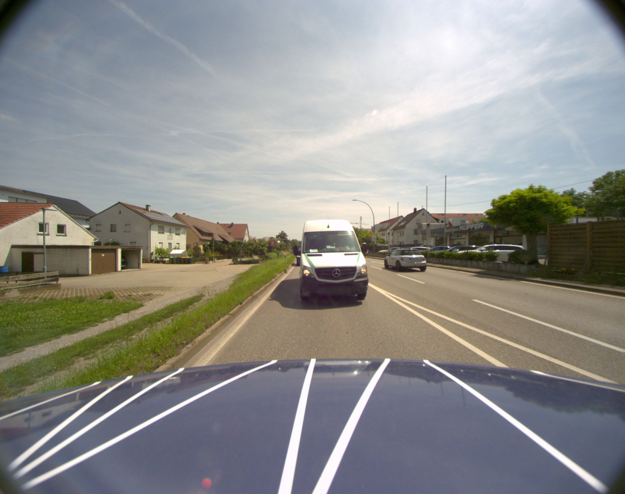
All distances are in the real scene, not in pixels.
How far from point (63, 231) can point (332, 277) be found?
31.5 meters

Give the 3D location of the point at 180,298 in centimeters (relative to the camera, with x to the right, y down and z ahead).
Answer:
(-587, 214, 967)

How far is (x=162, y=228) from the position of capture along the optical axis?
37013 mm

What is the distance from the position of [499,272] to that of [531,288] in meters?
4.20

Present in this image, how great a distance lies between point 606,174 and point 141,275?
3269 inches

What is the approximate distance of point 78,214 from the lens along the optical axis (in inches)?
1395

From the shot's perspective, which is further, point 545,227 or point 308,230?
point 545,227

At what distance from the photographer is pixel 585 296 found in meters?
6.69

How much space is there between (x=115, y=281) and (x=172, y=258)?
19.4m

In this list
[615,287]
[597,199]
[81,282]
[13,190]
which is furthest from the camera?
[597,199]

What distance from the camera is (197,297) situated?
953 centimetres

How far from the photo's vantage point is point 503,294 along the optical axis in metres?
7.23

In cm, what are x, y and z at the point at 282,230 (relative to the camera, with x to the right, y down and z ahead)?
(-1107, -663, 7743)

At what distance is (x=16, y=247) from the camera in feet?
59.2

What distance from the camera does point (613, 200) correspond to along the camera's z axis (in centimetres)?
3138

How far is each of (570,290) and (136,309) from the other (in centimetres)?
1465

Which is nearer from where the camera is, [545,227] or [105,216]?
[545,227]

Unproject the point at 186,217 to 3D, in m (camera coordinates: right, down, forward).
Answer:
(-30.26, -7.55, 51.97)

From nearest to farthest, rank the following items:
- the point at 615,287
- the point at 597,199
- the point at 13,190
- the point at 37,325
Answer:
the point at 37,325
the point at 615,287
the point at 13,190
the point at 597,199

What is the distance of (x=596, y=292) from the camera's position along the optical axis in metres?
6.61

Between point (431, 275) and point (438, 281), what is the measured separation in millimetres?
2200

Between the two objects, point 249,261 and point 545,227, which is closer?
point 545,227

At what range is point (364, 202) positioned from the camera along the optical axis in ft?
121
